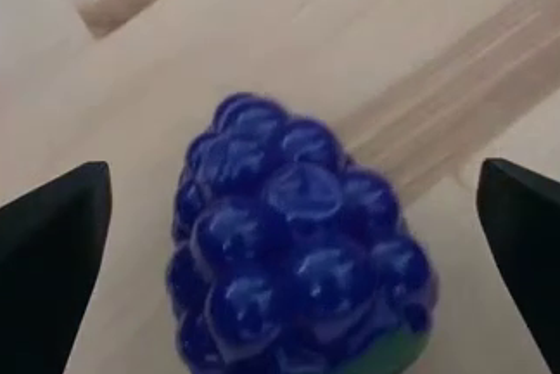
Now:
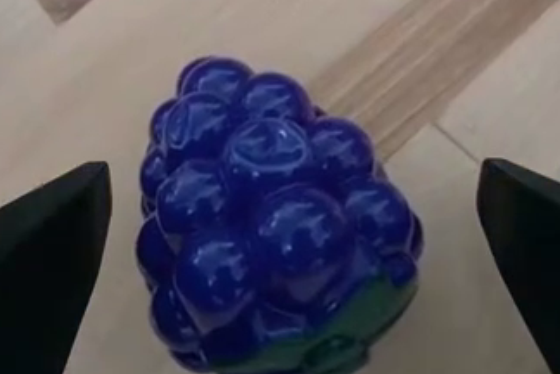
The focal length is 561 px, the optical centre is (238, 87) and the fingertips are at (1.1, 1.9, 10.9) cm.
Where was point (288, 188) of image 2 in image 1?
[321, 234]
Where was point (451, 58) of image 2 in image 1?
[479, 112]
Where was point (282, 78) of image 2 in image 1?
[318, 125]
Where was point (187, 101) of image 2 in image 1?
[228, 139]
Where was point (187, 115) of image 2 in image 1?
[227, 152]
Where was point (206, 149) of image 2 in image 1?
[244, 187]
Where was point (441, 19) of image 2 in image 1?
[473, 73]
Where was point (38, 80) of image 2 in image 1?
[75, 90]
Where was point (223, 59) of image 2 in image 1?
[263, 100]
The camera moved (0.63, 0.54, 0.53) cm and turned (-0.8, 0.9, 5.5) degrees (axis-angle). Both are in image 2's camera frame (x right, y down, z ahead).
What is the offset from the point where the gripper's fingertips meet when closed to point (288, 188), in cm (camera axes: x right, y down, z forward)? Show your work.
In image 1: (321, 234)
Lens distortion: small
Corrected for the turn = (321, 234) rotated by (0.8, -0.9, -5.5) degrees = (325, 217)
Parallax in x = 325 - 288 = 37 px
Pixels from centre = 325 - 238 = 87 px
Depth = (focal length * move right - pixels from centre * move ahead) / parallax = (561 * 0.63 - 87 * 0.53) / 37 = (353.43 - 46.11) / 37 = 307.32 / 37 = 8.3 cm
Right of the camera = (x - centre x) * depth / focal length = (288 - 238) * 8.3 / 561 = 0.7 cm
Down from the camera = (y - centre y) * depth / focal length = (188 - 87) * 8.3 / 561 = 1.5 cm
From the fingertips = (right, down, depth) - fingertips = (0.7, 1.5, 8.3) - (1.1, 1.9, 10.9) = (-0.4, -0.4, -2.6) cm
Between the fingers? maybe
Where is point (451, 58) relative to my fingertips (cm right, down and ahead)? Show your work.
In image 1: (479, 112)
Lens distortion: small
Corrected for the turn = (479, 112) rotated by (0.8, -0.9, -5.5) degrees = (469, 81)
Parallax in y = 81 - 58 = 23 px
Pixels from centre = 81 - 87 = -6 px
Depth = (focal length * move down - pixels from centre * move ahead) / parallax = (561 * 0.54 - (-6) * 0.53) / 23 = (302.94 - (-3.18)) / 23 = 306.12 / 23 = 13.3 cm
Right of the camera = (x - centre x) * depth / focal length = (451 - 238) * 13.3 / 561 = 5.0 cm
Down from the camera = (y - centre y) * depth / focal length = (58 - 87) * 13.3 / 561 = -0.7 cm
From the fingertips = (right, down, depth) - fingertips = (5.0, -0.7, 13.3) - (1.1, 1.9, 10.9) = (3.9, -2.6, 2.4) cm
Between the fingers? no
